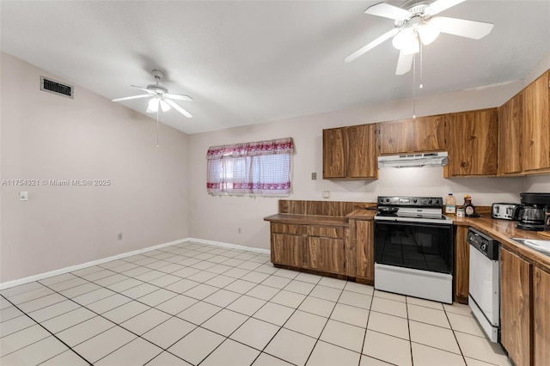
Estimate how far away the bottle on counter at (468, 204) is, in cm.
273.0
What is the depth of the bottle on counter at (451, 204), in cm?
288.7
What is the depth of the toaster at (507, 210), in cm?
246.7
